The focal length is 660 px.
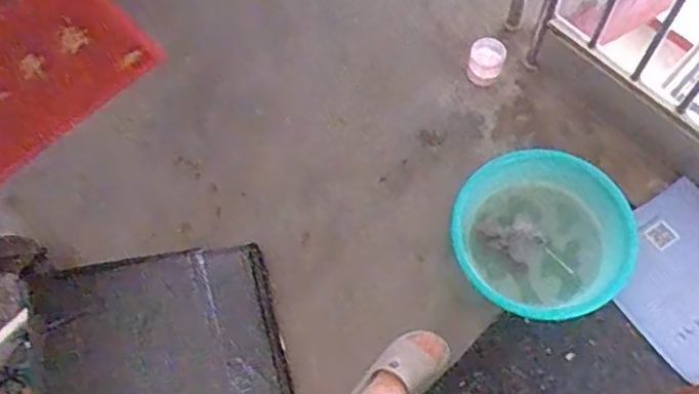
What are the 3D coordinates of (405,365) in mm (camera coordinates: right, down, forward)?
(114, 343, 1349)

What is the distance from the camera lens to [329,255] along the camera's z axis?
1781 mm

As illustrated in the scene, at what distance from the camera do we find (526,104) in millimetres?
1745

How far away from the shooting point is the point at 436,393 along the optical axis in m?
1.43

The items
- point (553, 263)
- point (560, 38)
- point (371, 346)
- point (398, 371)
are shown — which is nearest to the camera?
point (398, 371)

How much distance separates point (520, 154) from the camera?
4.914 ft

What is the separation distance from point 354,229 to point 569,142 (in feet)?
1.90

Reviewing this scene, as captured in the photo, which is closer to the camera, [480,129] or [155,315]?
[155,315]

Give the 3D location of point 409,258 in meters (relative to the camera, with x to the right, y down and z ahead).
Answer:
(0.158, 0.161, 1.753)

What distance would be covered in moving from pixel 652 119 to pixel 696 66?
198 millimetres

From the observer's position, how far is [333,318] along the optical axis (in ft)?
5.93

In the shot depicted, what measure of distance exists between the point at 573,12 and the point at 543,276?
928 millimetres

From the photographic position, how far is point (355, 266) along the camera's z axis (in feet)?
5.84

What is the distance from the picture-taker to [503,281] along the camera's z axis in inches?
57.27

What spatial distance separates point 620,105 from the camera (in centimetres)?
153.5

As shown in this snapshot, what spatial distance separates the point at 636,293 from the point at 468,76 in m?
0.63

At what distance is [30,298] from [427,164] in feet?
3.15

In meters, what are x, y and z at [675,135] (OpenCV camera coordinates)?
(0.722, -0.135, 1.468)

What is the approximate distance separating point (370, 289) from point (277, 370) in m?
0.40

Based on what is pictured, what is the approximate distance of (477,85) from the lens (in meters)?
1.64

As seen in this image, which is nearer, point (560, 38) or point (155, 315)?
point (155, 315)

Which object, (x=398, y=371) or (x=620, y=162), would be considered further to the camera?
(x=620, y=162)

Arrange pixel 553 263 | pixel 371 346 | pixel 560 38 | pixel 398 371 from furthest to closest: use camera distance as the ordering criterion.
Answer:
pixel 371 346 > pixel 560 38 > pixel 553 263 > pixel 398 371
